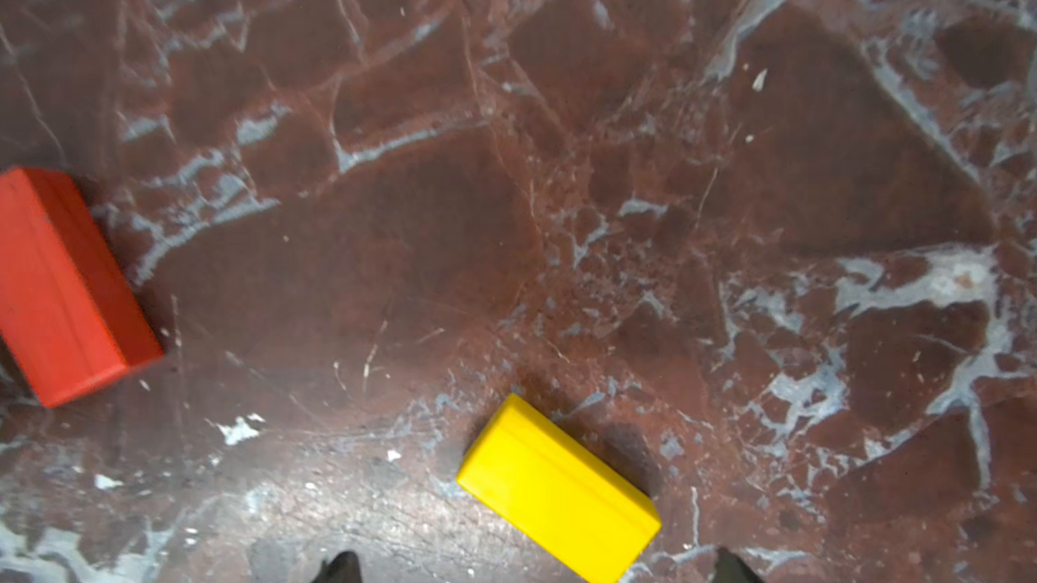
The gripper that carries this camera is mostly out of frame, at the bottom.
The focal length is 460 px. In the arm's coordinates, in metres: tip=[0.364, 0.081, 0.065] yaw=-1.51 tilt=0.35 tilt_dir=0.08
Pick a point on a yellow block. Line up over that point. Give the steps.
Yellow block: pixel (528, 470)
Where the gripper would land: (538, 470)
Offset right in the picture ≈ -0.003 m
Offset up in the picture ≈ -0.001 m
Picture right, in the arm's axes = (cos(yaw), sin(yaw)) = (cos(-1.51), sin(-1.51)) = (0.061, -0.998)
Picture up, in the arm's axes = (-sin(yaw), cos(yaw)) = (0.998, 0.061)
Move = offset right × picture right + offset up × picture up = -0.003 × (0.061, -0.998) + (-0.001) × (0.998, 0.061) = (-0.001, 0.003) m
Target = tip + move = (0.364, 0.081) + (-0.001, 0.003) = (0.363, 0.084) m
Length of the move = √((-0.001)² + 0.003²) = 0.003 m
Lined up to begin with (within 0.02 m)? 0.003 < 0.02, so yes
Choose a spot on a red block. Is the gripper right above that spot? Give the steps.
Red block: pixel (19, 228)
Where the gripper would land: (538, 470)
Offset right in the picture ≈ -0.149 m
Offset up in the picture ≈ 0.067 m
Picture right, in the arm's axes = (cos(yaw), sin(yaw)) = (cos(-1.51), sin(-1.51)) = (0.061, -0.998)
Picture up, in the arm's axes = (-sin(yaw), cos(yaw)) = (0.998, 0.061)
Move = offset right × picture right + offset up × picture up = -0.149 × (0.061, -0.998) + 0.067 × (0.998, 0.061) = (0.058, 0.153) m
Target = tip + move = (0.364, 0.081) + (0.058, 0.153) = (0.422, 0.234) m
Length of the move = √(0.058² + 0.153²) = 0.164 m
Lined up (within 0.02 m)? 0.164 ≥ 0.02, so no
